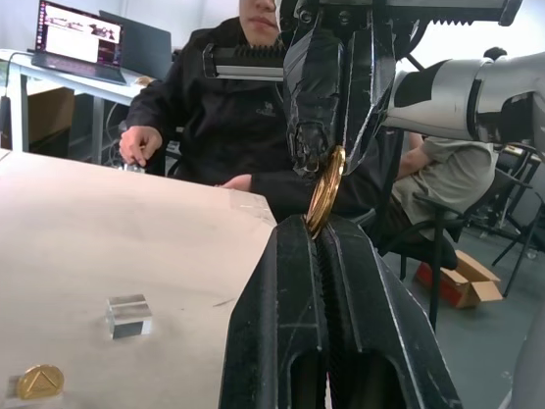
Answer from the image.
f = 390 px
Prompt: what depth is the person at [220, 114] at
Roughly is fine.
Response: Somewhere near 0.90 m.

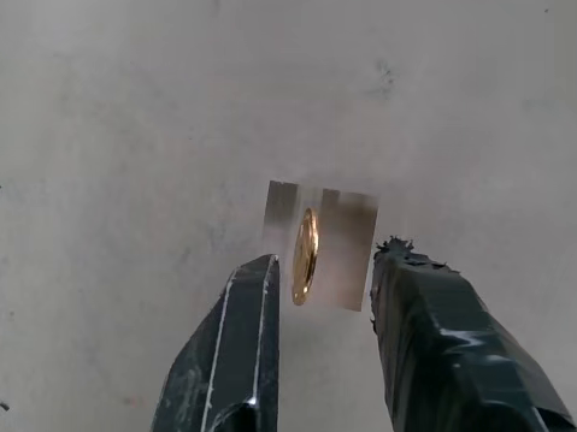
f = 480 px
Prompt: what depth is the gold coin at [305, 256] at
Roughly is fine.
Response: Somewhere near 0.12 m.

